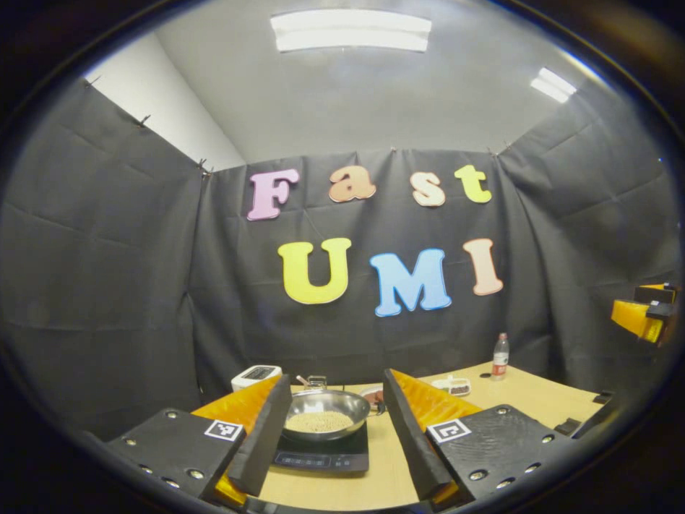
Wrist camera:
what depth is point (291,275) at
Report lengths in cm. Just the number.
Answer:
107.0
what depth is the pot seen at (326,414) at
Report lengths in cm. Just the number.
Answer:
56.1
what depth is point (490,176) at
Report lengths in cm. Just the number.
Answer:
124.4
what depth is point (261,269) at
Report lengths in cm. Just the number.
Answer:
108.0
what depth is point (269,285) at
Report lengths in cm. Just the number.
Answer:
105.7
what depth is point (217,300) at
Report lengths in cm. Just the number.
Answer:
102.0
